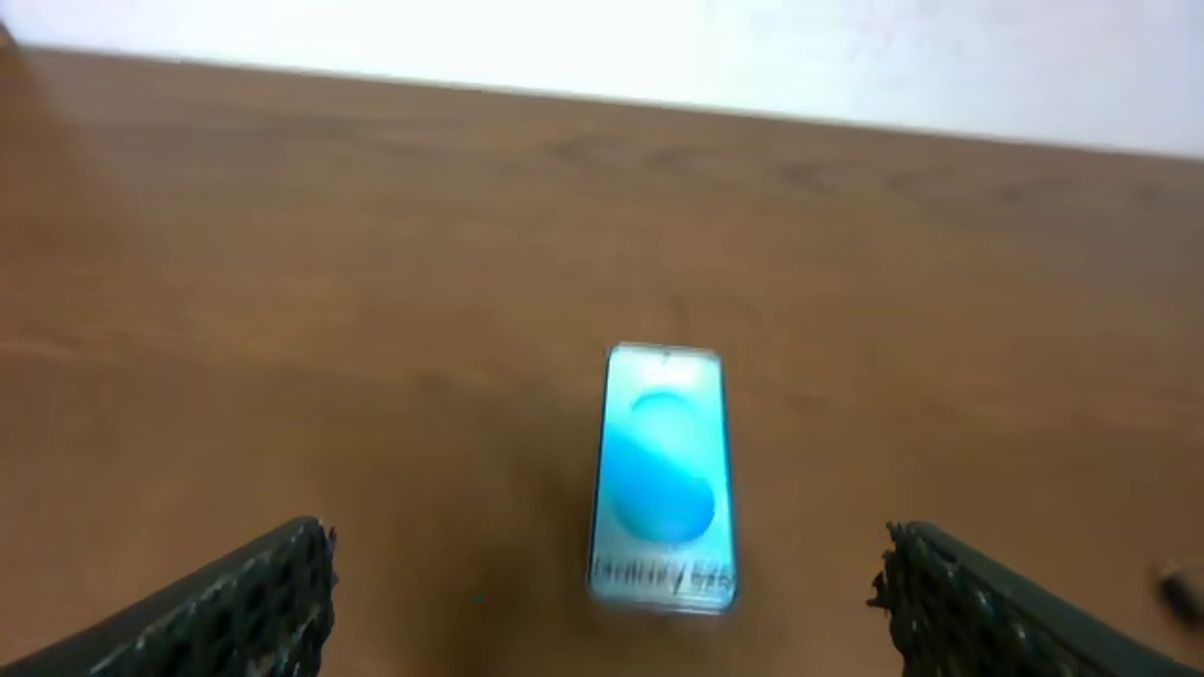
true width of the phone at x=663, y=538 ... 7 cm
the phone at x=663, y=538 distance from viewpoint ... 29 cm
